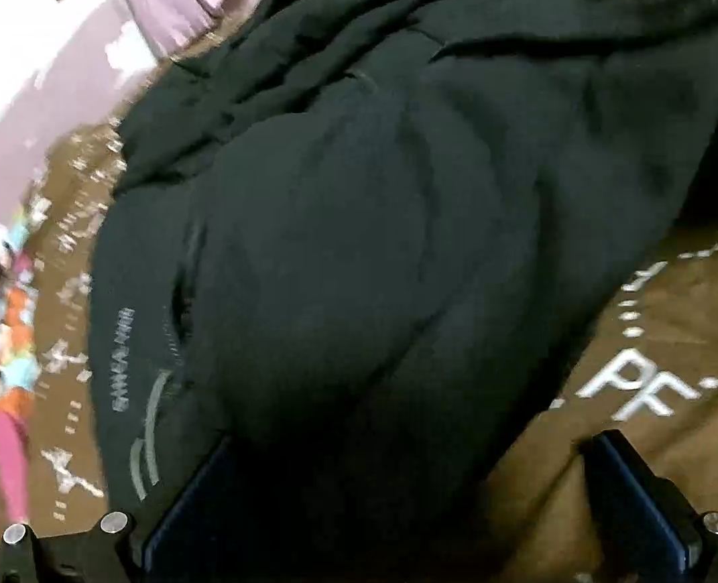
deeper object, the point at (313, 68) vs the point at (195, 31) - The point at (195, 31)
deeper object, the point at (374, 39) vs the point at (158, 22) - The point at (158, 22)
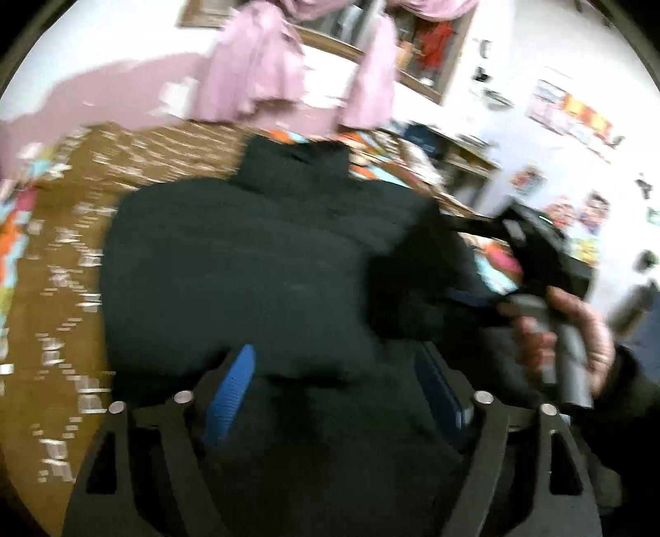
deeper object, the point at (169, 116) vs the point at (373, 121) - The point at (373, 121)
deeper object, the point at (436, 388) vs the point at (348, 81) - The point at (348, 81)
